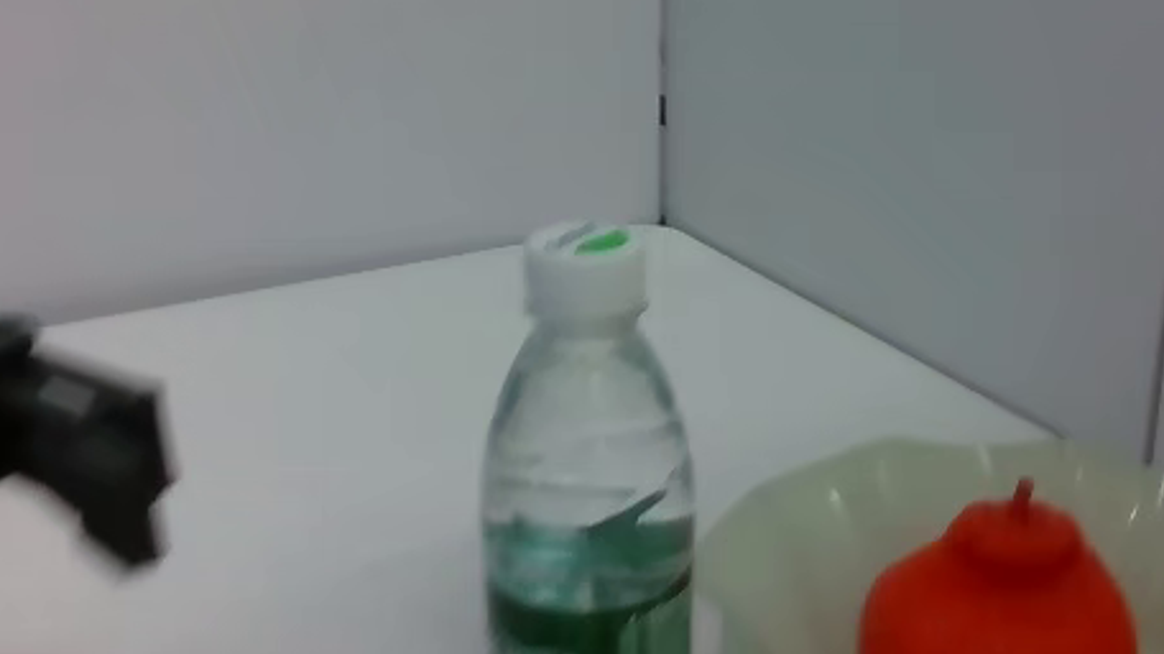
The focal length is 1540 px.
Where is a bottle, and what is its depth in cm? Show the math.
Position in the image: (593, 576)
Opposite edges: (483, 535), (693, 535)
Apparent size = 693 - 483 = 210 px
True size ≈ 5.8 cm
Distance = focal length × true size / apparent size = 1540 × 5.8 / 210 = 42.5 cm
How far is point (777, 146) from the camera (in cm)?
86.6
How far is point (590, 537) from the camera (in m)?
0.417
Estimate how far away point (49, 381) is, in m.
0.411
